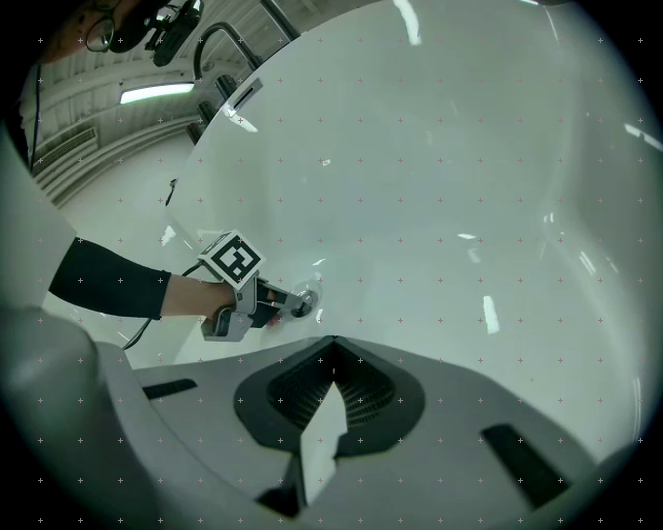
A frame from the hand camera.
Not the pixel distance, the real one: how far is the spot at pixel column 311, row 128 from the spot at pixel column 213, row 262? About 27.9 cm
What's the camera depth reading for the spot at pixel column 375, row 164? About 25.0 cm
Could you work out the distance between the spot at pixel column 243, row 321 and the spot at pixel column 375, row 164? About 34.4 cm
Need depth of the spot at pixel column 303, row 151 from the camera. About 26.7 cm
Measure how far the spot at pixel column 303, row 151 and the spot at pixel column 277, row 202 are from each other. About 13.5 cm
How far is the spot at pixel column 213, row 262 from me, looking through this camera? About 17.3 cm
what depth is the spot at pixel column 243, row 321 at About 21.0 cm
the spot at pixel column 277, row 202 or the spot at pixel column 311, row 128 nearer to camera The spot at pixel column 311, row 128
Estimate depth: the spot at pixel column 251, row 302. About 20.7 cm
